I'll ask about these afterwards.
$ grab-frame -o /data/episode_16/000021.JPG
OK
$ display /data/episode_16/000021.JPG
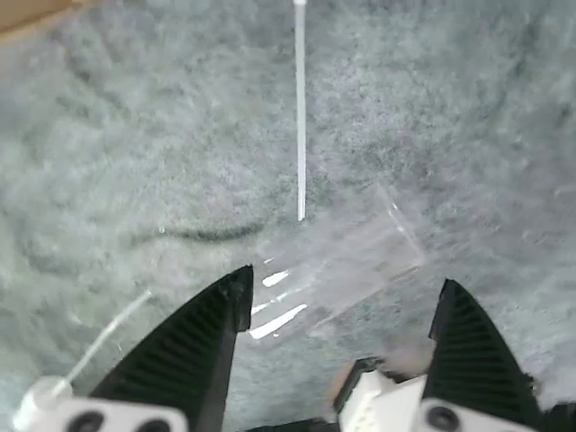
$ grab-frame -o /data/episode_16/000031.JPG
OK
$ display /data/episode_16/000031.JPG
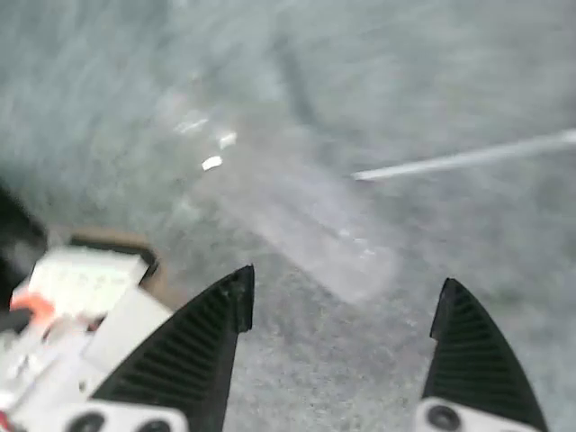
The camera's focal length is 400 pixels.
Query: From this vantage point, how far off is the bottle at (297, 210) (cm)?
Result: 20.5
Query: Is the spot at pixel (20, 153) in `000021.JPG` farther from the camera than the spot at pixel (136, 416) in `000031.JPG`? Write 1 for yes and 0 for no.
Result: 1
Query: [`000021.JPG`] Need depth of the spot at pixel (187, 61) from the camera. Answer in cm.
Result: 16.1
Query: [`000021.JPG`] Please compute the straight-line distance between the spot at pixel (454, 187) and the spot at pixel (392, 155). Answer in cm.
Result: 3.7
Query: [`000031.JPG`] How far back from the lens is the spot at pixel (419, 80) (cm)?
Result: 16.8
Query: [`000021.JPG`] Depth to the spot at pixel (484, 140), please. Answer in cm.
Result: 18.7
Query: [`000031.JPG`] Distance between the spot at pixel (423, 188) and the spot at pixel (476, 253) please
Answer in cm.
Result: 4.6
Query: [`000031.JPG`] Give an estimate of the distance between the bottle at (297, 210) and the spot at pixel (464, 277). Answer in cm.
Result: 9.3
